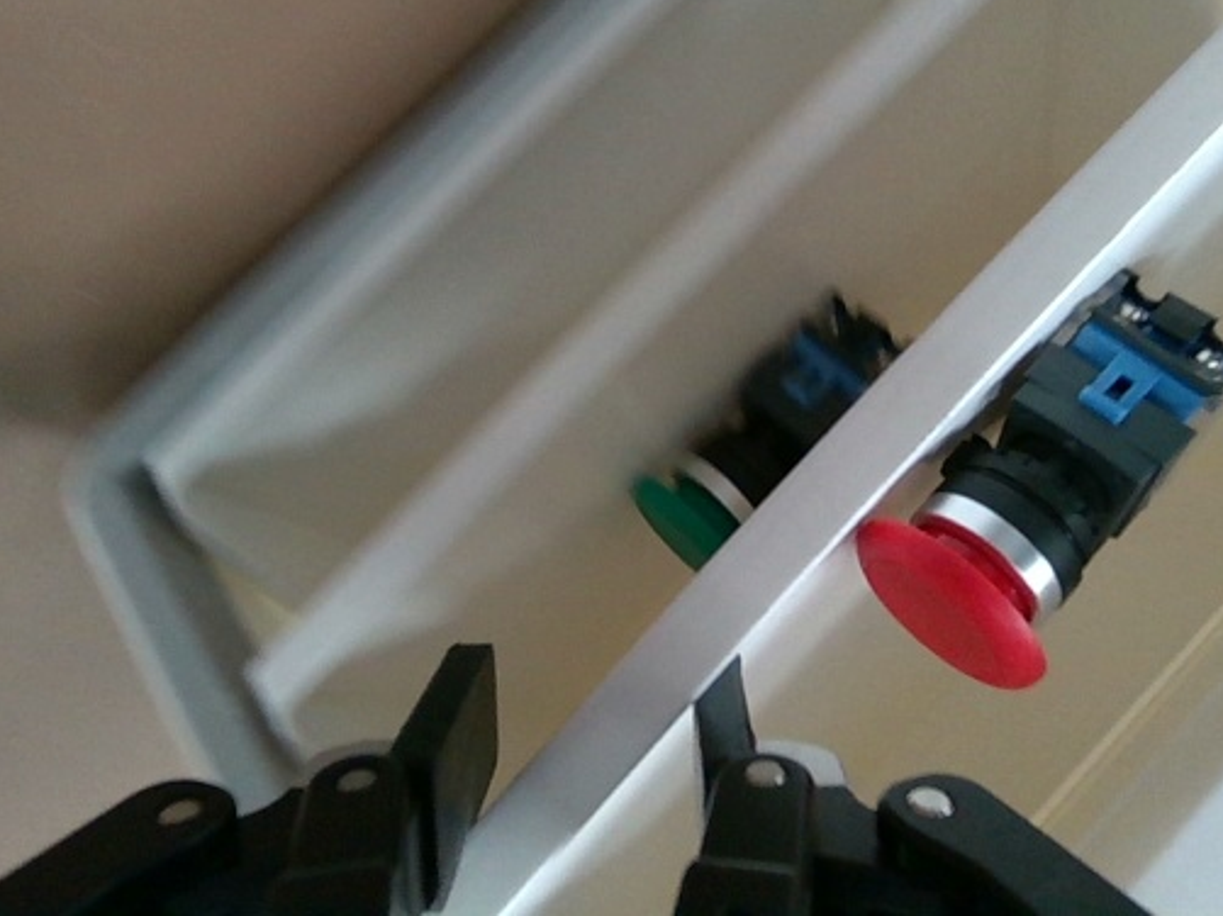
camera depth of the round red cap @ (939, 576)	15.0 cm.
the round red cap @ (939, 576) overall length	3.5 cm.
